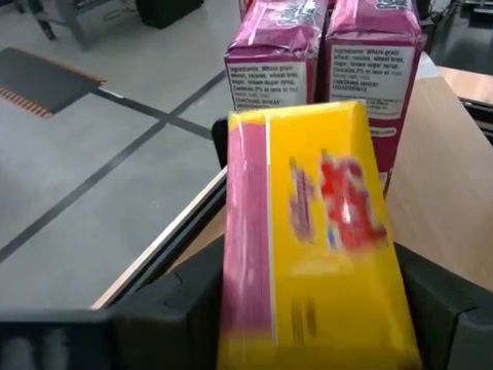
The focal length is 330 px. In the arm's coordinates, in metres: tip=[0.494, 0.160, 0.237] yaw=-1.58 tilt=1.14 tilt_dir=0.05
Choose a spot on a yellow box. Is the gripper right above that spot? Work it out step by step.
Yellow box: at (314, 222)
Where the gripper would land: (305, 245)
Error right in the image ≈ 0.003 m
Error up in the image ≈ -0.014 m (as if seen from straight overhead; perspective puts the point's pixel above the landing spot)
Image right, in the arm's axes = (cos(yaw), sin(yaw)) = (cos(-1.58), sin(-1.58)) = (-0.009, -1.000)
Image up, in the arm's axes = (-sin(yaw), cos(yaw)) = (1.000, -0.009)
Move = error right * image right + error up * image up = 0.003 * (-0.009, -1.000) + (-0.014) * (1.000, -0.009) = (-0.014, -0.003) m
New position = tip + move = (0.494, 0.160) + (-0.014, -0.003) = (0.480, 0.157) m
Length of the move = sqrt((-0.014)^2 + (-0.003)^2) = 0.014 m
Lined up (within 0.02 m)? 0.014 < 0.02, so yes
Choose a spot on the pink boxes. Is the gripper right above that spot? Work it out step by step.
Pink boxes: at (332, 61)
Where the gripper would land: (305, 245)
Error right in the image ≈ 0.018 m
Error up in the image ≈ 0.082 m
Image right, in the arm's axes = (cos(yaw), sin(yaw)) = (cos(-1.58), sin(-1.58)) = (-0.009, -1.000)
Image up, in the arm's axes = (-sin(yaw), cos(yaw)) = (1.000, -0.009)
Move = error right * image right + error up * image up = 0.018 * (-0.009, -1.000) + 0.082 * (1.000, -0.009) = (0.082, -0.019) m
New position = tip + move = (0.494, 0.160) + (0.082, -0.019) = (0.576, 0.141) m
Length of the move = sqrt(0.082^2 + (-0.019)^2) = 0.084 m
Lined up (within 0.02 m)? 0.084 >= 0.02, so no
